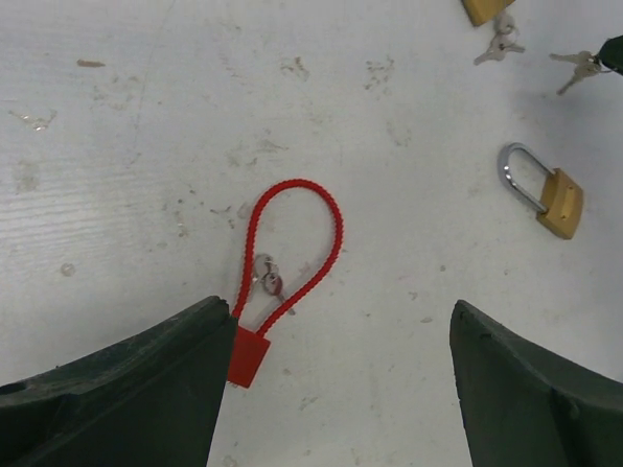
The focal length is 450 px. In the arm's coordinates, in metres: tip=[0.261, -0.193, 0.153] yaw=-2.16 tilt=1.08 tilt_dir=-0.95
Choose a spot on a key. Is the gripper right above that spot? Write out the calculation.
Key: at (273, 284)
Going straight down, the gripper lands at: (213, 300)
Gap right in the image ≈ 0.036 m
Gap up in the image ≈ 0.011 m
Image right, in the arm's axes = (cos(yaw), sin(yaw)) = (cos(-2.16), sin(-2.16)) = (-0.556, -0.831)
Image up, in the arm's axes = (-sin(yaw), cos(yaw)) = (0.831, -0.556)
Move = gap right * image right + gap up * image up = 0.036 * (-0.556, -0.831) + 0.011 * (0.831, -0.556) = (-0.011, -0.036) m
Target = tip + move = (0.261, -0.193) + (-0.011, -0.036) = (0.250, -0.229) m
Length of the move = sqrt((-0.011)^2 + (-0.036)^2) = 0.038 m
Lined up (within 0.02 m)? 0.038 >= 0.02, so no
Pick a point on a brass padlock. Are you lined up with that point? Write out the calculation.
Brass padlock: at (559, 204)
Going straight down, the gripper lands at: (213, 300)
Gap right in the image ≈ 0.320 m
Gap up in the image ≈ 0.094 m
Image right, in the arm's axes = (cos(yaw), sin(yaw)) = (cos(-2.16), sin(-2.16)) = (-0.556, -0.831)
Image up, in the arm's axes = (-sin(yaw), cos(yaw)) = (0.831, -0.556)
Move = gap right * image right + gap up * image up = 0.320 * (-0.556, -0.831) + 0.094 * (0.831, -0.556) = (-0.100, -0.318) m
Target = tip + move = (0.261, -0.193) + (-0.100, -0.318) = (0.161, -0.511) m
Length of the move = sqrt((-0.100)^2 + (-0.318)^2) = 0.333 m
Lined up (within 0.02 m)? 0.333 >= 0.02, so no
